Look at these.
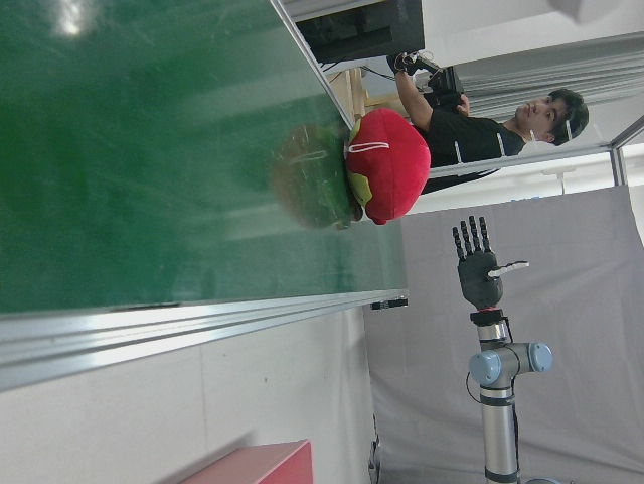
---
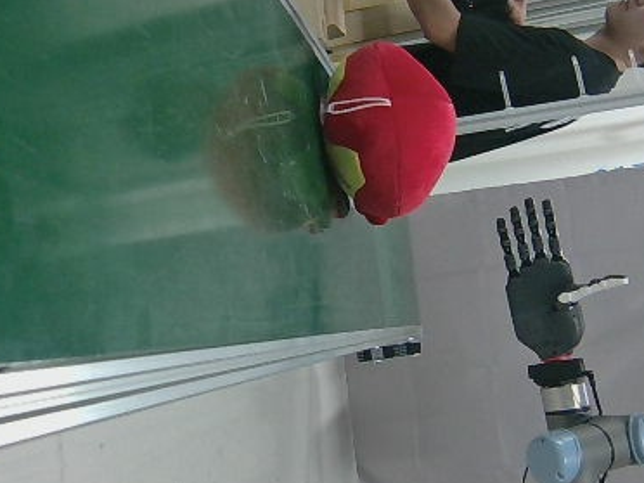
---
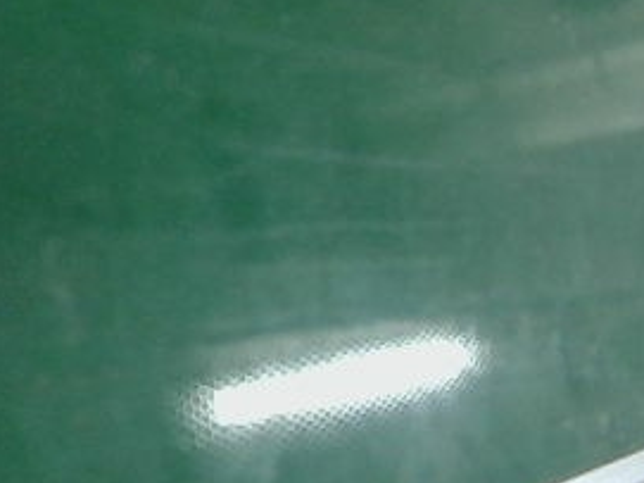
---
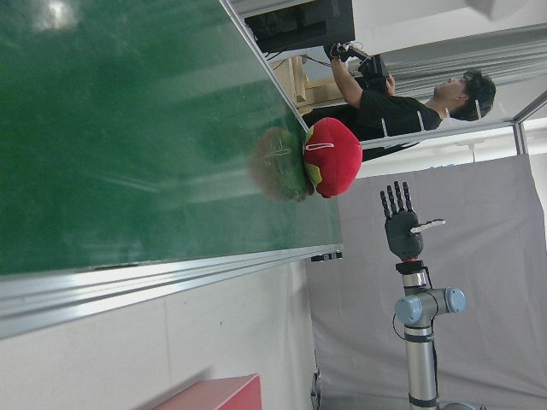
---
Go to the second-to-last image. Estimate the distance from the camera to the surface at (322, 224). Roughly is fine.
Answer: Around 125 millimetres
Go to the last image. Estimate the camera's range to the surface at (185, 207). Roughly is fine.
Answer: Around 250 millimetres
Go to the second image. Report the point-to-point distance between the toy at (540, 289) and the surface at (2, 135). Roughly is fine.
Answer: Around 1147 millimetres
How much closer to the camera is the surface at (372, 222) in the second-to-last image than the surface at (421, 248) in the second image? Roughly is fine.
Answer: 1536 millimetres
